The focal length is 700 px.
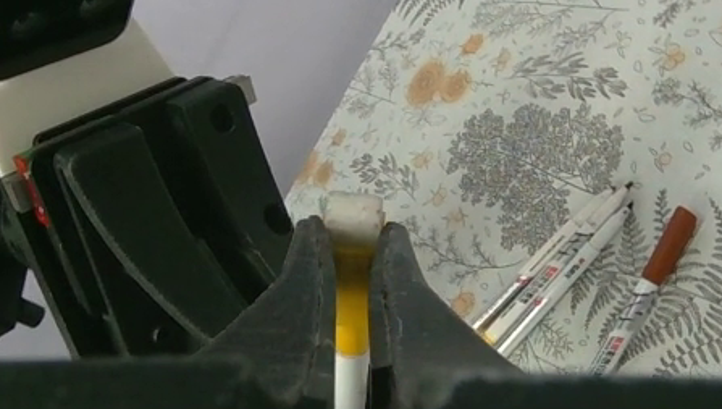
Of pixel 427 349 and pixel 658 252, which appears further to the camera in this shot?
pixel 658 252

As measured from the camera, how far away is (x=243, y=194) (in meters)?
0.20

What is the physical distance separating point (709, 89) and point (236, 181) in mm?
304

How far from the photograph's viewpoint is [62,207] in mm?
182

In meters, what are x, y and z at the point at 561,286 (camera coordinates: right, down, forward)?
(0.116, 0.047, 0.410)

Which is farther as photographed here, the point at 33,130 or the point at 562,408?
the point at 33,130

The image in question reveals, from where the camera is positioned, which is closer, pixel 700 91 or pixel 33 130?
pixel 33 130

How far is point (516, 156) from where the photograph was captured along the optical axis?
0.49 m

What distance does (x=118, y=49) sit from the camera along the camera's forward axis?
0.20 metres

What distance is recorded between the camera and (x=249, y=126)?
204 millimetres

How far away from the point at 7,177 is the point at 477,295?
0.34m

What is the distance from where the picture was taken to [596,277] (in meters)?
0.40

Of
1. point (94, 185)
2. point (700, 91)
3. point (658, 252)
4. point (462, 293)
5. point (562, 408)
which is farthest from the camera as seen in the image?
point (462, 293)

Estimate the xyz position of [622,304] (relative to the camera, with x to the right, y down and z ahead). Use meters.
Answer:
(0.142, 0.054, 0.383)

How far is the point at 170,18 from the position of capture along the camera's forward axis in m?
0.65

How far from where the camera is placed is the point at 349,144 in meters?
0.66

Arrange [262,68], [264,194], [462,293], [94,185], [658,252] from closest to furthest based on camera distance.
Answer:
[94,185] → [264,194] → [658,252] → [462,293] → [262,68]

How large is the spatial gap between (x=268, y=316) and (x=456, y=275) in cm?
40.3

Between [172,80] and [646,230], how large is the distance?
0.930 ft

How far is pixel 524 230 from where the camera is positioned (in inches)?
17.94

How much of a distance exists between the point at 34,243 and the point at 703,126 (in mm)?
341

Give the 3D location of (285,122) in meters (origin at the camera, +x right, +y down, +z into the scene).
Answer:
(-0.081, -0.088, 0.741)

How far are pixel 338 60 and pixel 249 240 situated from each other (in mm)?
568
